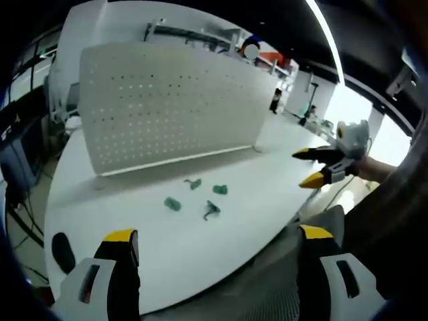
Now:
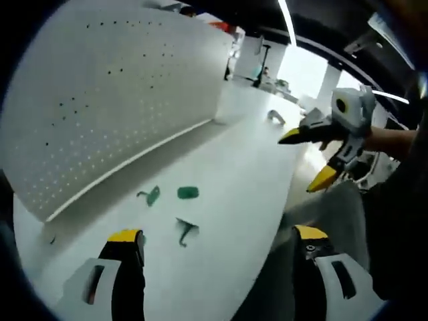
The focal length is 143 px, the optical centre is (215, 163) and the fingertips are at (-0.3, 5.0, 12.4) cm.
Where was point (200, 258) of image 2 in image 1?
[214, 231]
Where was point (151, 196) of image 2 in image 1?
[194, 184]
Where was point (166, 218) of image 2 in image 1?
[200, 200]
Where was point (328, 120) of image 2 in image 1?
[332, 146]
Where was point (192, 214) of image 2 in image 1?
[219, 202]
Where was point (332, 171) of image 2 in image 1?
[321, 175]
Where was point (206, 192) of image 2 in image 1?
[234, 193]
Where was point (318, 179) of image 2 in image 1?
[309, 178]
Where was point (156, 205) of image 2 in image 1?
[196, 190]
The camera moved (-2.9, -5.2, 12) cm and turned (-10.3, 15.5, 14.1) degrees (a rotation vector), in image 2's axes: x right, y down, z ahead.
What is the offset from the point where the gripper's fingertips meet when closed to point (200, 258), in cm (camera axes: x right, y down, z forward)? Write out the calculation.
Match in image 1: (214, 231)
Lens distortion: too large to triangulate
Depth by eye ~ 19.9 cm
Right of the camera ~ -2.6 cm
Down from the camera ~ 15.9 cm
From the fingertips = (right, down, depth) - fingertips = (-2.6, 15.9, 19.9) - (-0.3, 5.0, 12.4) = (-2.3, 10.9, 7.5) cm
Between the fingers? no
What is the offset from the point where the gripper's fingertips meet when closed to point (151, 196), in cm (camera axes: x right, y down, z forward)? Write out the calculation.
Match in image 1: (194, 184)
Lens distortion: too large to triangulate
Depth by eye ~ 25.5 cm
Right of the camera ~ -12.7 cm
Down from the camera ~ 6.6 cm
From the fingertips = (right, down, depth) - fingertips = (-12.7, 6.6, 25.5) - (-0.3, 5.0, 12.4) = (-12.4, 1.6, 13.1) cm
Between the fingers? no
